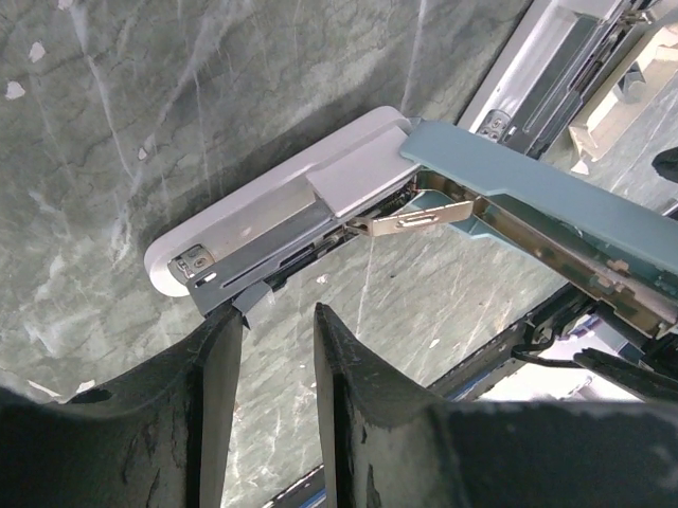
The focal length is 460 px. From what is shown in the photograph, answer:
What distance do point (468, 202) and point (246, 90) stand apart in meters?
0.078

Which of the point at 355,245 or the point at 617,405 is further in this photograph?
the point at 355,245

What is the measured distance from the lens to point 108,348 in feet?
0.556

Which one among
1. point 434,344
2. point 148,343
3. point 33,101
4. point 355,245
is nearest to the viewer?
point 33,101

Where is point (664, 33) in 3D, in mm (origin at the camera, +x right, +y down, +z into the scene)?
(152, -104, 230)

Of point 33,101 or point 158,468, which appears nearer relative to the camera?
point 158,468

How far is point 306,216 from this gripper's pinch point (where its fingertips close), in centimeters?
3.2

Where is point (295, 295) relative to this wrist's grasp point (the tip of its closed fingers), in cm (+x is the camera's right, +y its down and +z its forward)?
(0.0, 0.1, 6.7)

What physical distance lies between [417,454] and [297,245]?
11.5 cm

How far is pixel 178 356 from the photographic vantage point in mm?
94

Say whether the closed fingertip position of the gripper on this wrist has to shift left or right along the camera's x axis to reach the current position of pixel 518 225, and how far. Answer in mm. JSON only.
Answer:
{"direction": "right", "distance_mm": 76}

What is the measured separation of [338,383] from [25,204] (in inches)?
3.99

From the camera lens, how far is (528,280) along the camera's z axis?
37.2 cm

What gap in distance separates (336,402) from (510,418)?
0.046 m

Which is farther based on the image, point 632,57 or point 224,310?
point 632,57

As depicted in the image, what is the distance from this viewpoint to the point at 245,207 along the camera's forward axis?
0.150m

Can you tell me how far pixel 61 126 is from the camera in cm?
11.2

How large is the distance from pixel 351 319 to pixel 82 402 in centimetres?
19.7

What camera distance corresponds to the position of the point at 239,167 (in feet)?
0.501

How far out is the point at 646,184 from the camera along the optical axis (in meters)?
0.382

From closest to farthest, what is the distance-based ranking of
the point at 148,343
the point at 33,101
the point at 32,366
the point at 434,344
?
the point at 33,101, the point at 32,366, the point at 148,343, the point at 434,344

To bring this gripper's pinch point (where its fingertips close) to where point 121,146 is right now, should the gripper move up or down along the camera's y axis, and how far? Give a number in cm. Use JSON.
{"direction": "up", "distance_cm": 4.9}

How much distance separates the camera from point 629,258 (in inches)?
5.30

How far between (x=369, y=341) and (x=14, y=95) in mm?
228

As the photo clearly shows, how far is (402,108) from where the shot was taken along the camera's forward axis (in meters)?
0.178

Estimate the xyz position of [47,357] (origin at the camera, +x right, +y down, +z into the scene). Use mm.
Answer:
(-106, 38, 155)

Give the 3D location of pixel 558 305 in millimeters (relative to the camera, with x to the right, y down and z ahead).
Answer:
(201, 47, 440)
